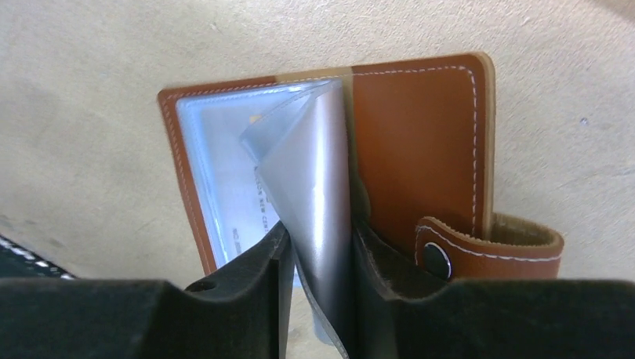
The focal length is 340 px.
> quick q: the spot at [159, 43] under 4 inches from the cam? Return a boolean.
false
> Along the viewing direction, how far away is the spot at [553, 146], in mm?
That's 133 millimeters.
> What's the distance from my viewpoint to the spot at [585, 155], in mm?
The camera is 131 millimeters from the spot at [585, 155].
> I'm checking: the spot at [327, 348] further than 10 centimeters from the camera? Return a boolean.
true
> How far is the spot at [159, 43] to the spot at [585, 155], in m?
Around 0.184 meters, point to point.
